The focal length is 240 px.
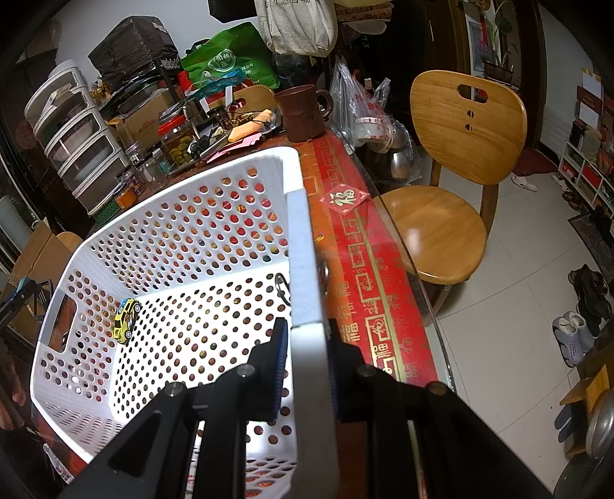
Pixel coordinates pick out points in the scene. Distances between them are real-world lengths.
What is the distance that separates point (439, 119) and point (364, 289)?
72.0 cm

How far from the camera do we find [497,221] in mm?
1056

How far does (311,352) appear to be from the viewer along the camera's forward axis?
67mm

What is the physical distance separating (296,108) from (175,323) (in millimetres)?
438

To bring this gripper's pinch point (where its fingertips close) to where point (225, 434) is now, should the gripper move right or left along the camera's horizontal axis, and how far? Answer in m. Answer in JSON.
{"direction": "left", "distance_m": 0.022}

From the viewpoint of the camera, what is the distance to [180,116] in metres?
0.477

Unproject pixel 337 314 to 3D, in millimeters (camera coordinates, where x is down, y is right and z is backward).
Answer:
(45, 30, -205)

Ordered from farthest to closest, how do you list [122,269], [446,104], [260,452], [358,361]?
1. [446,104]
2. [122,269]
3. [260,452]
4. [358,361]

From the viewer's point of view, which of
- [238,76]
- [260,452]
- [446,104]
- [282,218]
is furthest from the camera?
[238,76]

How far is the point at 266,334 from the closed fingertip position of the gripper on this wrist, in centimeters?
8.4

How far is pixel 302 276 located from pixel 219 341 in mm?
163

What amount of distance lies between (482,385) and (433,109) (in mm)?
1026

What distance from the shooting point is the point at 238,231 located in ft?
0.703

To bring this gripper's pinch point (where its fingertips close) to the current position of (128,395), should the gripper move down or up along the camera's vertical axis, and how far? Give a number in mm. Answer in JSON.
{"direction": "down", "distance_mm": 116}

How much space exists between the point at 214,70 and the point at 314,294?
3.765 feet

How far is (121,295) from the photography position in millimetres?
258

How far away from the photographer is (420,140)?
0.673m

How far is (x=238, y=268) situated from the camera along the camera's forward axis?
0.810ft

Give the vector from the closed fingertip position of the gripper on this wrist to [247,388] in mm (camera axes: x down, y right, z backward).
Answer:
(6, -20, 59)

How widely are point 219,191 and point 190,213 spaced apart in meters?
0.038

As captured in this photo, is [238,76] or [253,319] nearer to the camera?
[253,319]

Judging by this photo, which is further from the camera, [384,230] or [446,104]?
[446,104]

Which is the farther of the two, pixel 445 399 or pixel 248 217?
pixel 248 217

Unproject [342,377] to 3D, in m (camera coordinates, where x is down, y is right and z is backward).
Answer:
(0.041, 0.014, -0.076)

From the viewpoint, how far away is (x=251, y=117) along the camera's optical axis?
0.541 meters

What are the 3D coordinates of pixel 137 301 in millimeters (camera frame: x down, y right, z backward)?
(52, -231, -264)

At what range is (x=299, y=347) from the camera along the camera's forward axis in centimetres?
6.8
